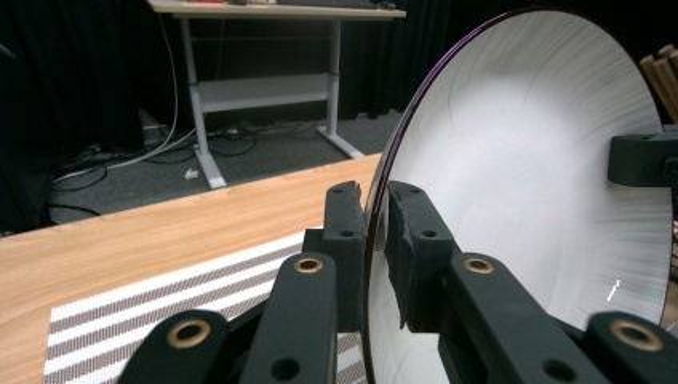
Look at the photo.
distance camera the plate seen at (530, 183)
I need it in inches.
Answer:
6.6 inches
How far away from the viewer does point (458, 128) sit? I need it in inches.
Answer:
5.4 inches
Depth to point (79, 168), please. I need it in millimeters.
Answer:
1607 millimeters
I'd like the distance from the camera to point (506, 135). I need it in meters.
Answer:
0.156 meters
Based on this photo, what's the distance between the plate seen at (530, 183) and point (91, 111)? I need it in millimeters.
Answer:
2014 millimeters
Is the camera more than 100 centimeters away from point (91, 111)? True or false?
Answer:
True
